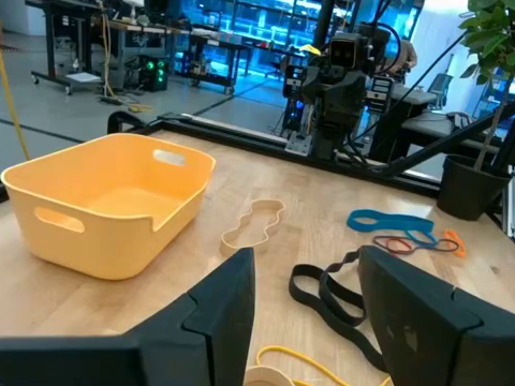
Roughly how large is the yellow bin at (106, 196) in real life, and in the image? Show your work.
True span ≈ 20.9 cm
Edges: (22, 237), (209, 176)
Span in the image = √((209 - 22)² + (237 - 176)²) = 197 px
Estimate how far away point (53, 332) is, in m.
0.26
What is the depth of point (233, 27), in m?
4.23
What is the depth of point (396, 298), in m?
0.08
